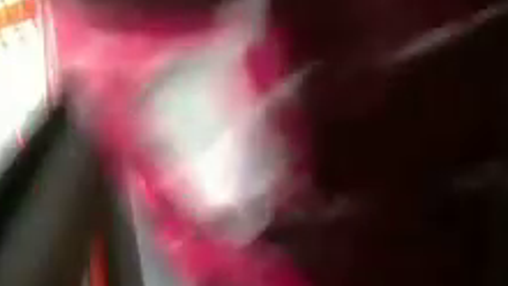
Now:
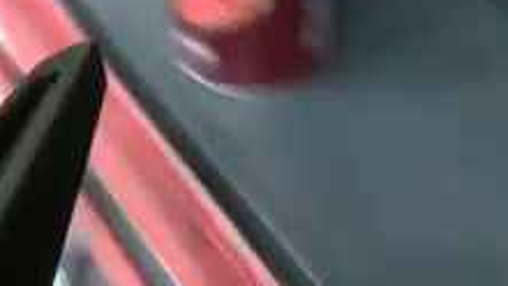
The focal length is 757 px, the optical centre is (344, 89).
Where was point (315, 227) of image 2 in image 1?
out of view
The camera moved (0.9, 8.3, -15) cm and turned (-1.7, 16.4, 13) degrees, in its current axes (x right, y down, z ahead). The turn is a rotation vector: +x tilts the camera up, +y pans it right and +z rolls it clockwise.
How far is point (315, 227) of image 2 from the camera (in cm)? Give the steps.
In image 1: out of view, so can't triangulate
Depth by eye ≈ 27.1 cm
